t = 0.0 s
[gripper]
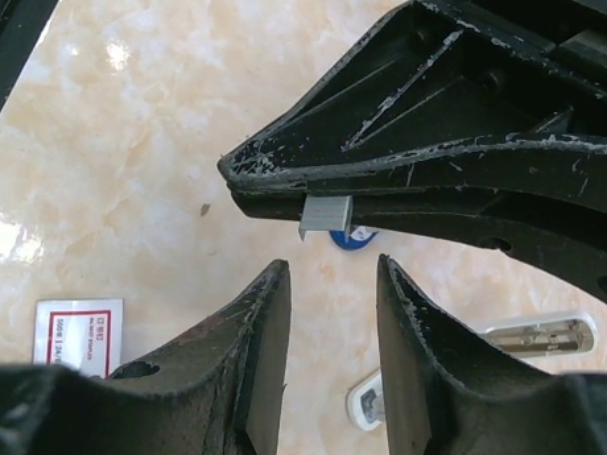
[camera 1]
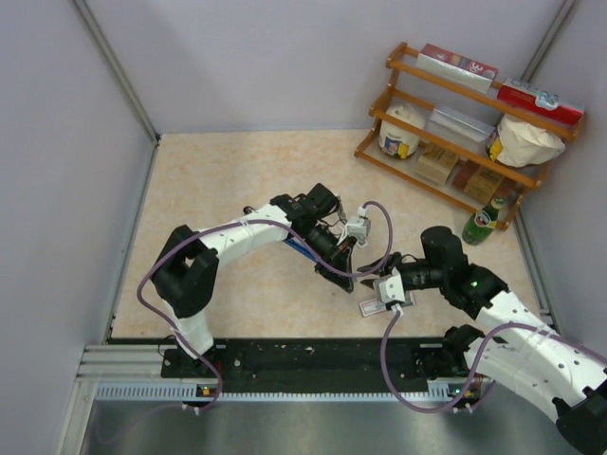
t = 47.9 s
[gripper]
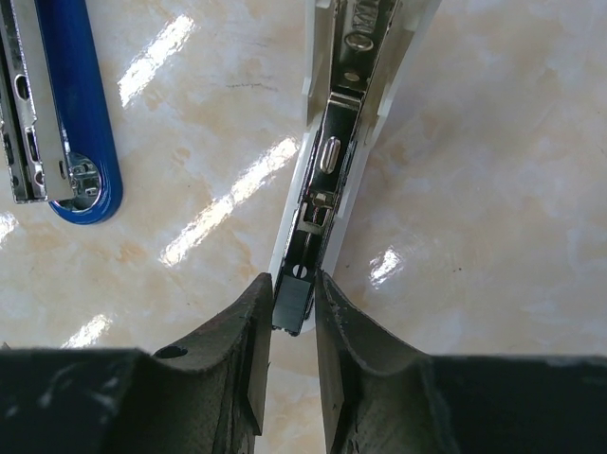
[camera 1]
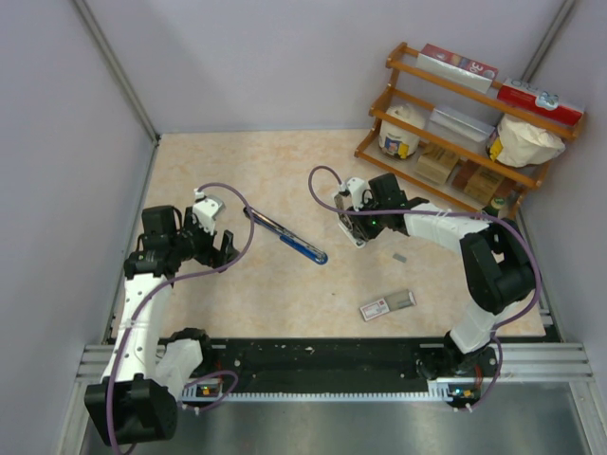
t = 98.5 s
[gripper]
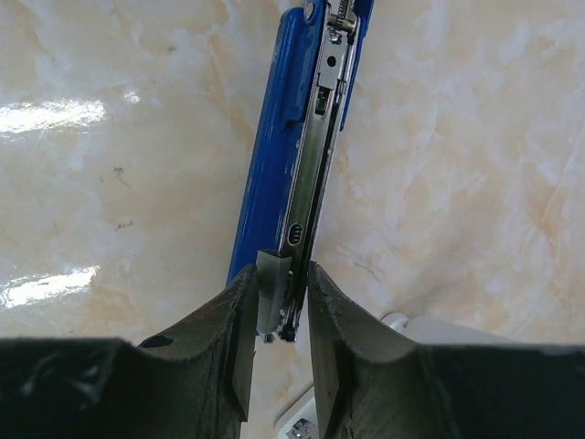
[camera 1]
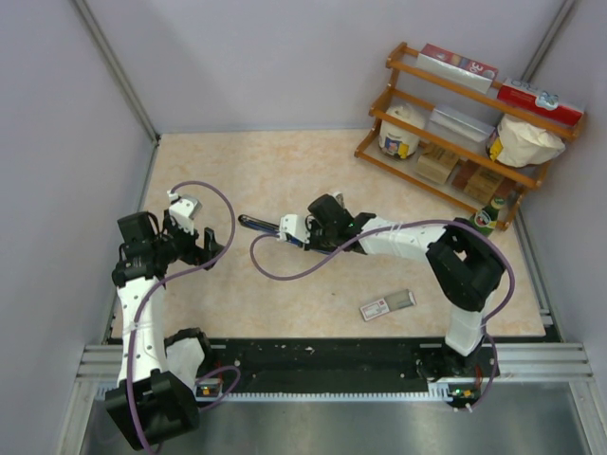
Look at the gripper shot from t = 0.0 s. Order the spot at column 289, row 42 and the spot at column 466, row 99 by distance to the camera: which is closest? The spot at column 466, row 99
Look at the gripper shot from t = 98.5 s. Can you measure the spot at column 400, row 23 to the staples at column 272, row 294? 14.3 centimetres
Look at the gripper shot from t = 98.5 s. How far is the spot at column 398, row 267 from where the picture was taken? 21.2 centimetres
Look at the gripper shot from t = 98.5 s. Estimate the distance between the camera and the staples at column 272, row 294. 14.7 centimetres
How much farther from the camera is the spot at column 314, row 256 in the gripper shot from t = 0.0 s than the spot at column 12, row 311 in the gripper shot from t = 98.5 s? 20.1 centimetres
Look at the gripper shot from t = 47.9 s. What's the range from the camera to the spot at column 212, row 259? 18.6 centimetres
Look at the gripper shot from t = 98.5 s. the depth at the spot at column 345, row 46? 14.0 centimetres
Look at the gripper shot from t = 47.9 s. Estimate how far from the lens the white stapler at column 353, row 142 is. 13.7 centimetres
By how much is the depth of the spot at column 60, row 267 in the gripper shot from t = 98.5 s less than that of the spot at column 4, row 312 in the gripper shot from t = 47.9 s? 5.2 centimetres
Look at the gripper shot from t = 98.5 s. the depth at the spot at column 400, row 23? 17.3 centimetres
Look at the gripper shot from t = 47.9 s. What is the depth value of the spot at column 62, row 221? 18.9 centimetres
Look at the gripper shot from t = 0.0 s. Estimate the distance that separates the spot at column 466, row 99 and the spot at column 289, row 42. 24.3 centimetres
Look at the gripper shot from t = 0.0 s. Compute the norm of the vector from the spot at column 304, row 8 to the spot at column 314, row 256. 18.0 centimetres
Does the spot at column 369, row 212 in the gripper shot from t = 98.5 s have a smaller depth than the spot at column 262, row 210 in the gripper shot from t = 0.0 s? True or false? False
